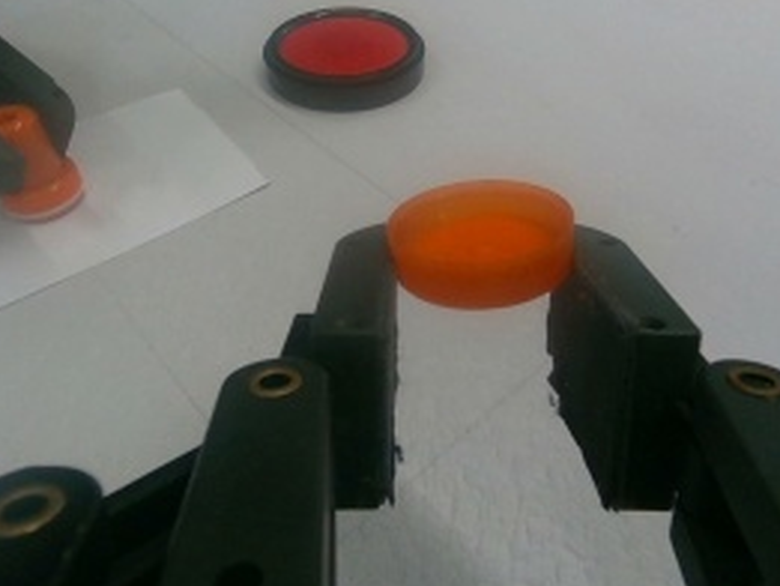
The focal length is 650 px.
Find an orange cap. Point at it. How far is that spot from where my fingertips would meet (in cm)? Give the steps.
Where the fingertips would meet: pixel (468, 291), depth: about 11.2 cm
Orange cap: pixel (52, 192), depth: about 21.0 cm
Forward = object depth - fingertip depth = 21.0 - 11.2 = 9.8 cm
Right of the fingertips: about -12.7 cm
Down from the fingertips: about -2.5 cm
Total distance = sqrt(forward^2 + right^2 + down^2) = sqrt(9.8^2 + (-12.7)^2 + (-2.5)^2) = 16.2 cm
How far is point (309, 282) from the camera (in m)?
0.196
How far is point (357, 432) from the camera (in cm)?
7.5
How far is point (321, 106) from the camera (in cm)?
26.2
